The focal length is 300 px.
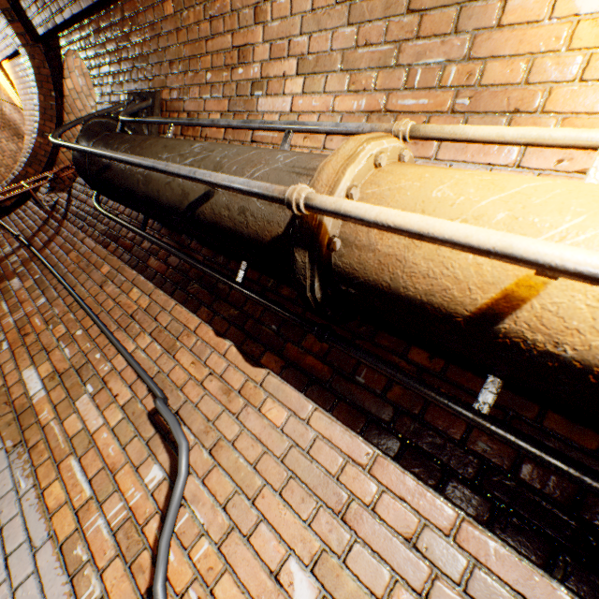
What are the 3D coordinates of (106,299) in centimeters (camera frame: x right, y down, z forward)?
(-154, 0, 239)

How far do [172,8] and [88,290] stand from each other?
2314 mm

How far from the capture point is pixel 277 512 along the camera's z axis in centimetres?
116

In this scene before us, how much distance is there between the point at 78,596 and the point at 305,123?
201cm

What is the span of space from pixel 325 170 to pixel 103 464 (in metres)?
1.70

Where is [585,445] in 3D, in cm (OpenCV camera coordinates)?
(87, 45, 91)

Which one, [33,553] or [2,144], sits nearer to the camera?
[33,553]

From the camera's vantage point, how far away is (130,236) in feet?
9.00

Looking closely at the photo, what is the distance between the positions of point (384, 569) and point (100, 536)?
1.15m

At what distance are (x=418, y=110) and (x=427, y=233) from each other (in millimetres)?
1123

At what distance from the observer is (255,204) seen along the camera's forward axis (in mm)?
990

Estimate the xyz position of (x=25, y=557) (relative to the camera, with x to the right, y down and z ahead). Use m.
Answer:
(-1.16, 1.09, 1.26)

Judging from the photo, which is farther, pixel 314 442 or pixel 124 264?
pixel 124 264

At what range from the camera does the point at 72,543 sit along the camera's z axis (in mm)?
1265

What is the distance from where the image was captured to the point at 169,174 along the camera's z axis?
3.55ft

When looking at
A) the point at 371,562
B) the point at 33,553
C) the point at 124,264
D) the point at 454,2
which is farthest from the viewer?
the point at 124,264

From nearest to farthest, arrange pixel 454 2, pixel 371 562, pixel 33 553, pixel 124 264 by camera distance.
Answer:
pixel 371 562 < pixel 454 2 < pixel 33 553 < pixel 124 264

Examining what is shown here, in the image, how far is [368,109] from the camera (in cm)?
148

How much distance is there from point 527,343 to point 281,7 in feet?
6.96

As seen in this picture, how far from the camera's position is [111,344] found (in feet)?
6.69

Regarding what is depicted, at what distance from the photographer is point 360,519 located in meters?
1.07

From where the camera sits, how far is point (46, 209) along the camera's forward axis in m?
4.08

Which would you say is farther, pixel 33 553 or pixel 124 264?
pixel 124 264
